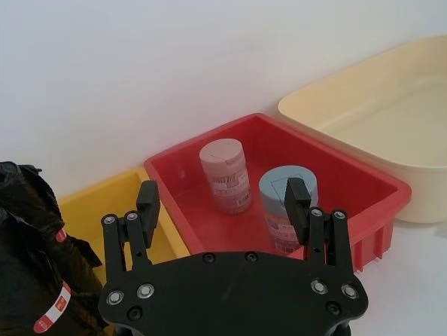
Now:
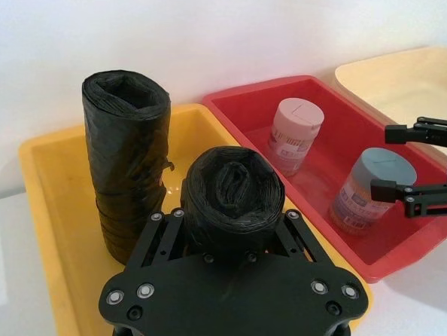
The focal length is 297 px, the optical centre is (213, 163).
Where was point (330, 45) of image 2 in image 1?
[266, 81]
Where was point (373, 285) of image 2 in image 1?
hidden
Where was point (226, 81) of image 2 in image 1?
[161, 142]
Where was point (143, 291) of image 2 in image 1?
on the gripper
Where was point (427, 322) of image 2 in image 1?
out of view
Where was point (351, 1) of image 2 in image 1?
[265, 39]
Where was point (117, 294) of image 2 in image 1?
on the gripper
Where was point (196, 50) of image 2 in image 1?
[115, 126]
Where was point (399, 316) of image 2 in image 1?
out of view
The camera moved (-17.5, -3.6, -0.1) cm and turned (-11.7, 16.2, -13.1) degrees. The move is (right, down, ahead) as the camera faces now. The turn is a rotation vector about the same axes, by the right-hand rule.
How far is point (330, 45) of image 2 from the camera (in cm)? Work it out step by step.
In image 1: (266, 81)
Lens distortion: small
Without the rotation = (266, 81) rotated by (11.7, -16.2, 13.1) degrees = (208, 19)
Parallax in x = 208 - 330 = -122 px
Pixels from centre = 208 - 213 = -5 px
Depth = (focal length * move right - pixels from centre * move ahead) / parallax = (297 * (-17.5) - (-5) * (-0.1)) / (-122) = (-5197.5 - 0.5) / (-122) = -5198 / (-122) = 42.6 cm
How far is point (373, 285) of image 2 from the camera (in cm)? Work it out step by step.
In image 1: hidden, so can't triangulate
Depth by eye ~ 29.8 cm
